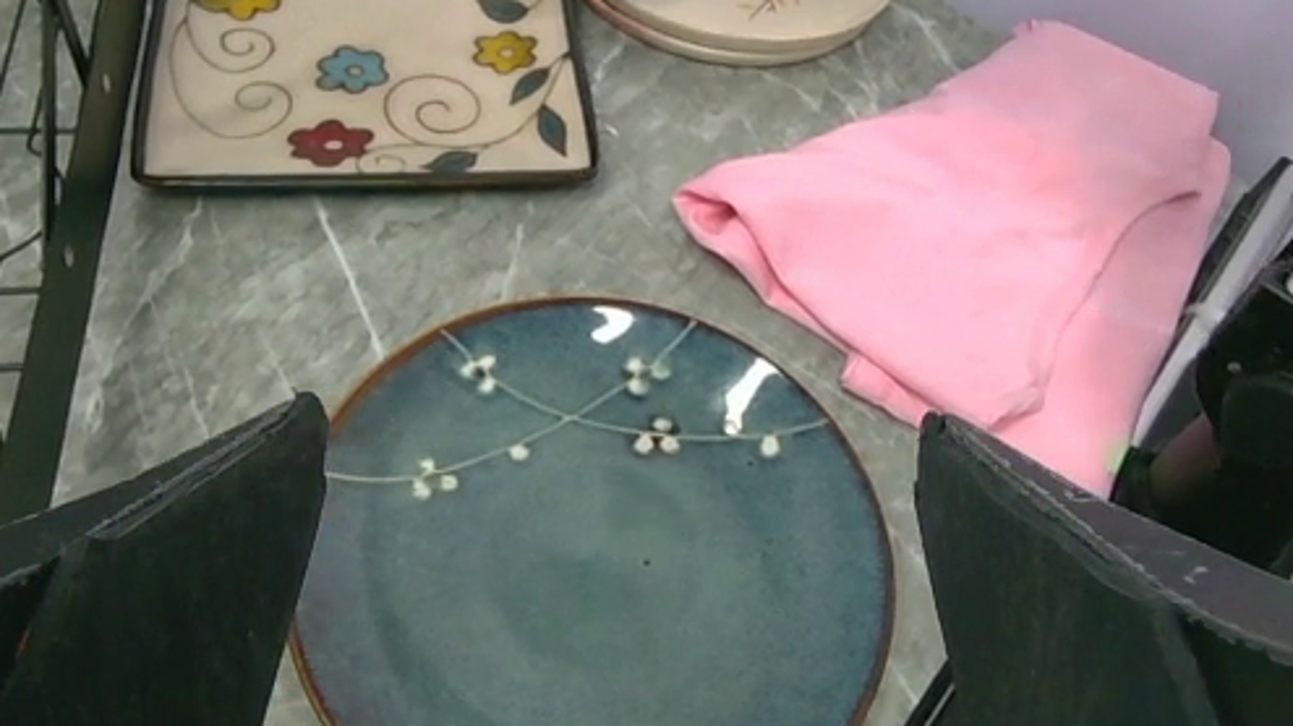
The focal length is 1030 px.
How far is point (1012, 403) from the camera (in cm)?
44.6
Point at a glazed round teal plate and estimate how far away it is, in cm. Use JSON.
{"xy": [596, 604], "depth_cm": 36.5}
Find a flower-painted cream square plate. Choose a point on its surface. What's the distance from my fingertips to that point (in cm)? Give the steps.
Where the fingertips would meet: pixel (619, 431), depth ~ 14.9 cm
Flower-painted cream square plate: pixel (330, 53), depth ~ 52.5 cm
Forward = object depth - fingertip depth = 52.5 - 14.9 = 37.6 cm
Right of the fingertips ~ -16.4 cm
Down from the fingertips ~ -15.0 cm
Total distance = sqrt(forward**2 + right**2 + down**2) = sqrt(37.6**2 + (-16.4)**2 + (-15.0)**2) = 43.7 cm
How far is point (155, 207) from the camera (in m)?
0.458
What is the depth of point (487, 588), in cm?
36.1
